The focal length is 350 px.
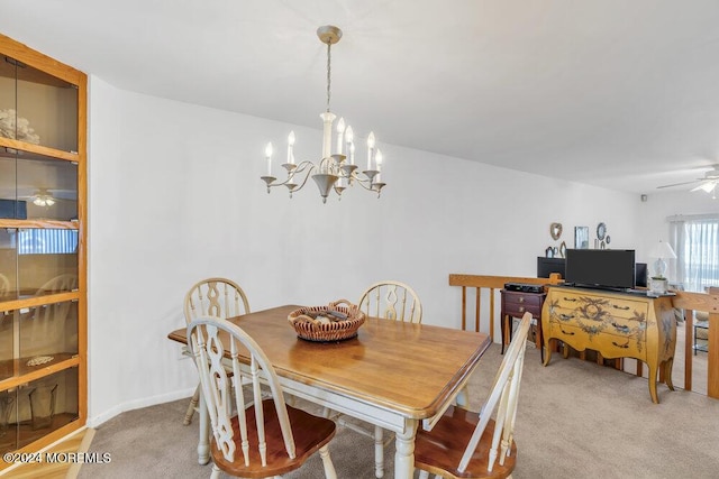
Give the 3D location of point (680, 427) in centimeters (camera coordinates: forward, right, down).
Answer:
(224, 205, 121)

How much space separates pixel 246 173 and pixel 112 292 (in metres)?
1.27

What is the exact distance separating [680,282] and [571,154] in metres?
4.91

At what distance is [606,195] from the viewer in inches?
262

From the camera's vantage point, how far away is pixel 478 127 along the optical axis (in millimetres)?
3129

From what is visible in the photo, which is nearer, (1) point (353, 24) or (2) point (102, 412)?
(1) point (353, 24)

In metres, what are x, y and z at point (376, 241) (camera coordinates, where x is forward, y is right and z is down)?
(3.66, 0.18, 0.02)

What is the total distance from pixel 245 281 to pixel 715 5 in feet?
10.2

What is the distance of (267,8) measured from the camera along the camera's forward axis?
1.53 metres

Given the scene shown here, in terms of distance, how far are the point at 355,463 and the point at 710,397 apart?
280cm

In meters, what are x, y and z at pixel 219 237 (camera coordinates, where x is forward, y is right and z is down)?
(2.77, -1.11, -0.02)

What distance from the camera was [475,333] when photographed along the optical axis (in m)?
1.85

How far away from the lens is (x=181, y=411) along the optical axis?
245cm

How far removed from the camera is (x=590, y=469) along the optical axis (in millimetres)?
1836

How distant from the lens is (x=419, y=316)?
2.21 meters

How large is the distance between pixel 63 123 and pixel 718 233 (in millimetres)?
9268

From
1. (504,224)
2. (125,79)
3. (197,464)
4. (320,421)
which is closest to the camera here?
(320,421)

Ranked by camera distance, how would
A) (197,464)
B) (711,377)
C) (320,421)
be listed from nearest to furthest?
(320,421) < (197,464) < (711,377)

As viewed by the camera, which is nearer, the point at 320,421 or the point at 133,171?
the point at 320,421

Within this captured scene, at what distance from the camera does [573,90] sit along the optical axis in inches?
91.0

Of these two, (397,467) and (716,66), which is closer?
(397,467)

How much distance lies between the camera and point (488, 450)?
4.28ft

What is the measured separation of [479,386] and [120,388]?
268 centimetres
